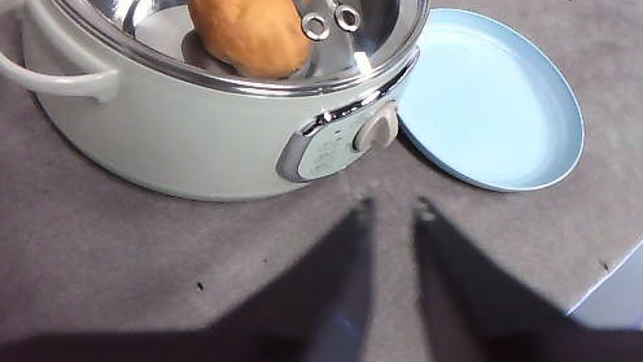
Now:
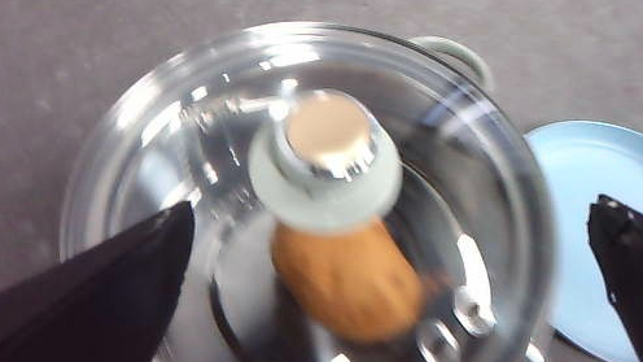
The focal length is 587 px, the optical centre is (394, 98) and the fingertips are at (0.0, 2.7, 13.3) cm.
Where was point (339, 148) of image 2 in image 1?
out of view
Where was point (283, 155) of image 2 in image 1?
out of view
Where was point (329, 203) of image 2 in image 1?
out of view
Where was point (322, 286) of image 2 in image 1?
[228, 11]
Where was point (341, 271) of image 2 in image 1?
[248, 5]
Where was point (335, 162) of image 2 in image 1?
out of view
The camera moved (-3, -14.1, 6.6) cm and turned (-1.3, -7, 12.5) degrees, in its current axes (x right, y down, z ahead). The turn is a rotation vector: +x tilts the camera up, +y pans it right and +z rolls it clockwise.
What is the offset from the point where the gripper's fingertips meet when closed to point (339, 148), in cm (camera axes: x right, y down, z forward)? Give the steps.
Same point in image 1: out of view, so can't triangulate
Depth ≈ 25.8 cm
Right of the camera = (x − centre x) × depth / focal length = (339 − 394) × 25.8 / 587 = -2.4 cm
Down from the camera = (y − centre y) × depth / focal length = (148 − 98) × 25.8 / 587 = 2.2 cm
From the fingertips = (right, down, depth) − fingertips = (-2.4, 2.2, 25.8) − (0.0, 2.7, 13.3) = (-2.4, -0.5, 12.5) cm
Is that point where the fingertips would close? no
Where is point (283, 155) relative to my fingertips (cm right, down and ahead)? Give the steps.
Same point in image 1: out of view, so can't triangulate
Depth ≈ 25.8 cm
Right of the camera = (x − centre x) × depth / focal length = (283 − 394) × 25.8 / 587 = -4.9 cm
Down from the camera = (y − centre y) × depth / focal length = (155 − 98) × 25.8 / 587 = 2.5 cm
From the fingertips = (right, down, depth) − fingertips = (-4.9, 2.5, 25.8) − (0.0, 2.7, 13.3) = (-4.9, -0.2, 12.5) cm
Is that point where the fingertips would close? no
